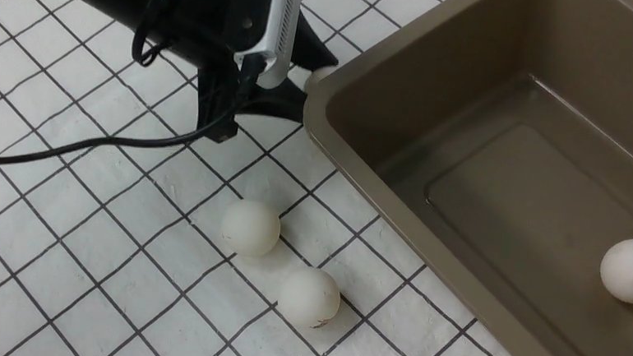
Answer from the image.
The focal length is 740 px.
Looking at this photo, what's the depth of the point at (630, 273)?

Close to 47 cm.

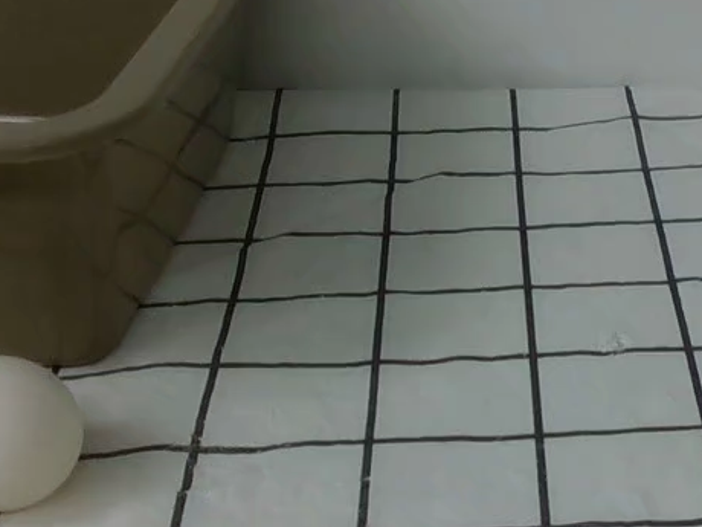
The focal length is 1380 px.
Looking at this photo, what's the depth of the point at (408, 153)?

Close to 55 cm.

